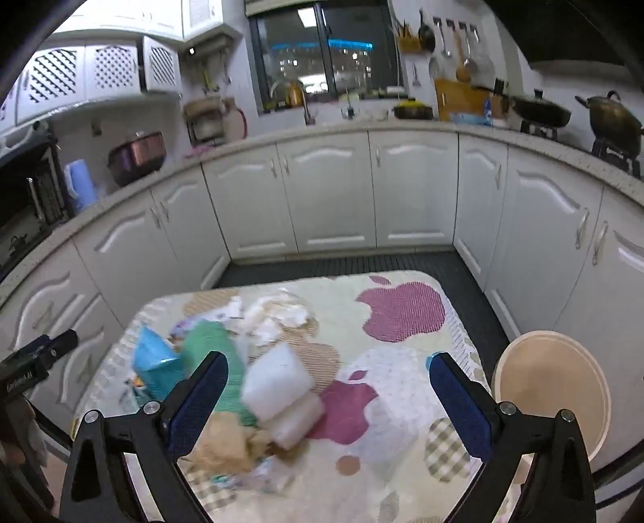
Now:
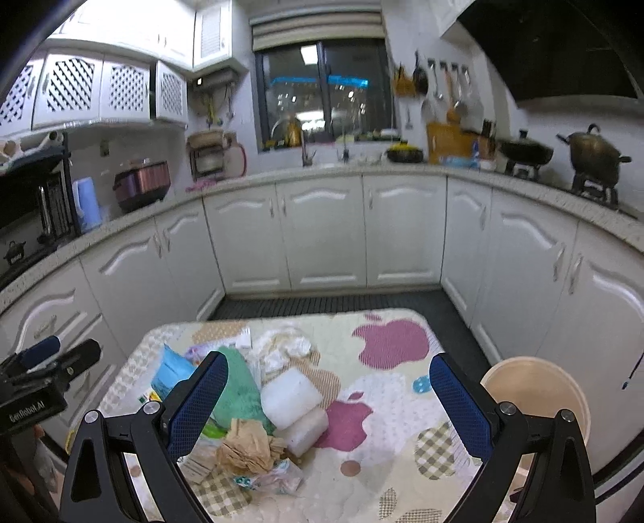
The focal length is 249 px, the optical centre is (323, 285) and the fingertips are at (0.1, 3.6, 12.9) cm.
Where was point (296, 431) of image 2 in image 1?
[283, 422]
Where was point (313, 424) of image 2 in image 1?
[303, 413]
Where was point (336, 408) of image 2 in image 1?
[335, 389]
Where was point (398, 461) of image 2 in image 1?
[405, 458]
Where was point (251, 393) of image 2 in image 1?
[234, 375]
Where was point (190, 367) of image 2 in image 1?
[168, 346]
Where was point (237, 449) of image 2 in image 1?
[210, 447]
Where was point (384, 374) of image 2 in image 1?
[392, 348]
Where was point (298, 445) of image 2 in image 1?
[286, 438]
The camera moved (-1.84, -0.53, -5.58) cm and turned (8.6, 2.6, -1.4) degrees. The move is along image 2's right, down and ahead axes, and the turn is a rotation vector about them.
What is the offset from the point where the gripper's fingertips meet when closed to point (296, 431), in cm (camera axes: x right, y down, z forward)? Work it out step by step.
In image 1: (283, 422)
Lens distortion: too large to triangulate
Depth ≈ 22.8 cm
Right of the camera ≈ -2.9 cm
Down from the camera ≈ 15.3 cm
From the fingertips = (right, down, depth) - fingertips = (-2.9, 15.3, 22.8) - (0.1, 3.6, 12.9) = (-3.0, 11.7, 9.9) cm
Is that point where the fingertips would close? no
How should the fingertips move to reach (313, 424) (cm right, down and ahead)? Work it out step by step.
In image 1: (303, 413)
Lens distortion: too large to triangulate
Depth ≈ 23.7 cm
Right of the camera ≈ -1.1 cm
Down from the camera ≈ 14.8 cm
From the fingertips = (right, down, depth) - fingertips = (-1.1, 14.8, 23.7) - (0.1, 3.6, 12.9) = (-1.2, 11.2, 10.8) cm
Is that point where the fingertips would close? no
